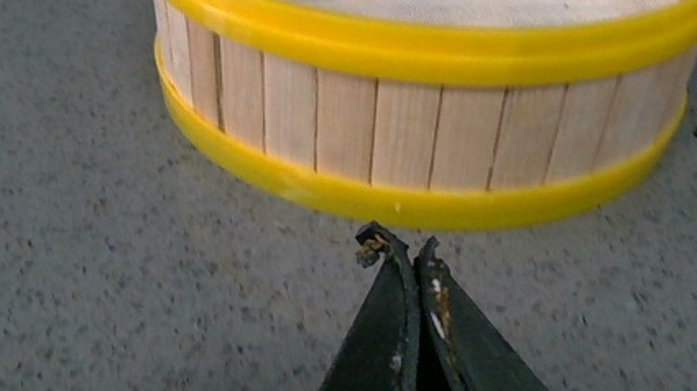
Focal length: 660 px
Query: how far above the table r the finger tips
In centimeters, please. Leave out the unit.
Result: 6.3
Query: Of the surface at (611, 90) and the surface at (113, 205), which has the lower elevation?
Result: surface at (113, 205)
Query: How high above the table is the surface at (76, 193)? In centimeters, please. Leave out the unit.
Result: 0.0
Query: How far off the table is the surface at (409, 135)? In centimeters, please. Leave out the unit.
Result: 3.4
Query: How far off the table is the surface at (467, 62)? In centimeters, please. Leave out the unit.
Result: 5.9
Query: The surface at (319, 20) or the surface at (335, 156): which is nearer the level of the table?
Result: surface at (335, 156)
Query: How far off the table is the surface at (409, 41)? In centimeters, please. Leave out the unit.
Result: 6.2
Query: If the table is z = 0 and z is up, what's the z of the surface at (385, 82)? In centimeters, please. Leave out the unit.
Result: 5.1
